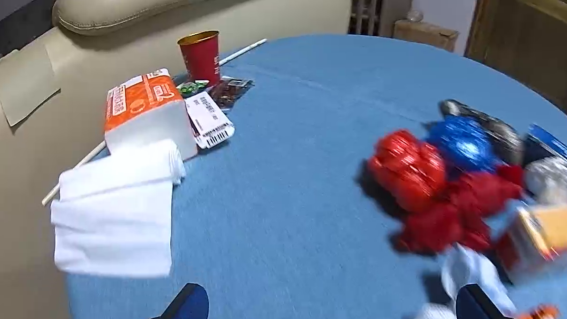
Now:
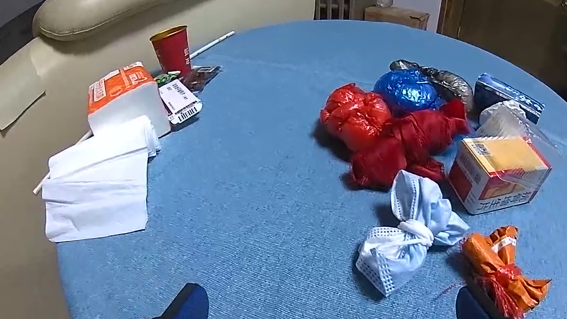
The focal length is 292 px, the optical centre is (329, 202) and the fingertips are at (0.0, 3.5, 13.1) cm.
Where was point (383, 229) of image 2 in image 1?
[434, 309]
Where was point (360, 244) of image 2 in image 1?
out of view
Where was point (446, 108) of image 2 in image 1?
[504, 171]
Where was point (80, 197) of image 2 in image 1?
[94, 227]
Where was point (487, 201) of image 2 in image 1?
[531, 273]
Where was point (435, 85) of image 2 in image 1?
[489, 138]
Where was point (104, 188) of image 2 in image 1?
[122, 222]
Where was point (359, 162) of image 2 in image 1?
[412, 226]
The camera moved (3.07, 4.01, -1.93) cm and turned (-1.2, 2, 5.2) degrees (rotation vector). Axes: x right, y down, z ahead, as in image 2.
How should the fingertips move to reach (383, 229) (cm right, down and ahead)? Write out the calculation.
Match in image 1: (434, 309)
Lens distortion: too large to triangulate
Depth ≈ 18.8 cm
Right of the camera = (x − centre x) × depth ÷ focal length = (383 − 329) × 18.8 ÷ 292 = 3.5 cm
Down from the camera = (y − centre y) × depth ÷ focal length = (229 − 202) × 18.8 ÷ 292 = 1.7 cm
Offset = (right, down, depth) − fingertips = (3.5, 1.7, 18.8) − (0.0, 3.5, 13.1) = (3.5, -1.8, 5.7) cm
Between the fingers? no
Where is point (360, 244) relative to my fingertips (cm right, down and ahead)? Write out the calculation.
Match in image 1: out of view, so can't triangulate
Depth ≈ 19.6 cm
Right of the camera = (x − centre x) × depth ÷ focal length = (360 − 329) × 19.6 ÷ 292 = 2.1 cm
Down from the camera = (y − centre y) × depth ÷ focal length = (244 − 202) × 19.6 ÷ 292 = 2.8 cm
Offset = (right, down, depth) − fingertips = (2.1, 2.8, 19.6) − (0.0, 3.5, 13.1) = (2.1, -0.7, 6.5) cm
Between the fingers? no
